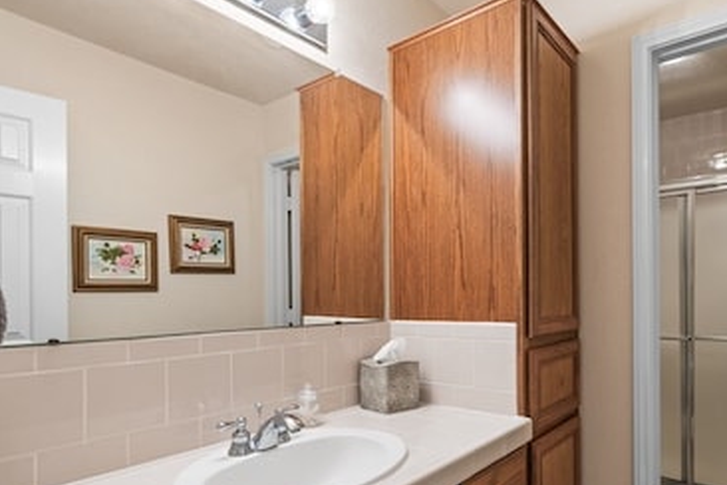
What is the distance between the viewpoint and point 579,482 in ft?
4.94

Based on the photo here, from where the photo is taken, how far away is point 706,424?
228 centimetres

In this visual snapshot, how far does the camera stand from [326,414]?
1.40 metres

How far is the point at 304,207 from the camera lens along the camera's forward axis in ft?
4.79

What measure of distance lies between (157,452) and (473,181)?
1069 mm

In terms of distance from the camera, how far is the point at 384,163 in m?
1.71

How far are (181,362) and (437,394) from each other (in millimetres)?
758

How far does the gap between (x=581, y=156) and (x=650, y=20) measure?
0.48 m

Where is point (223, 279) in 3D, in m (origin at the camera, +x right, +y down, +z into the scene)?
(-0.33, 0.10, 1.26)

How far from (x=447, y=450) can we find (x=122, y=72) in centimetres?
109

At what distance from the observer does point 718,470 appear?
217 centimetres

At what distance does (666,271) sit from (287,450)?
2.43m

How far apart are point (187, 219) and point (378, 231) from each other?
65 cm

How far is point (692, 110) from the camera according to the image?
2.53m

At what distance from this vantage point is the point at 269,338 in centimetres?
131

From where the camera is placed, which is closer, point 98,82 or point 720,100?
point 98,82

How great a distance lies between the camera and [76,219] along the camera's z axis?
106 cm

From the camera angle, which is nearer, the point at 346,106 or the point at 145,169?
the point at 145,169

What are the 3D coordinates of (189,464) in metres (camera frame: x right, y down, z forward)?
(-0.36, 0.48, 1.03)

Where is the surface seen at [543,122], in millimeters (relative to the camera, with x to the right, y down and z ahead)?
(565, -365, 1443)

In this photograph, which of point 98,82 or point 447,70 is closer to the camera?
point 98,82

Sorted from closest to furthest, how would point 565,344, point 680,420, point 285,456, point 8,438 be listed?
1. point 8,438
2. point 285,456
3. point 565,344
4. point 680,420

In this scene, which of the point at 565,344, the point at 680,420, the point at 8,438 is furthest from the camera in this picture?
the point at 680,420
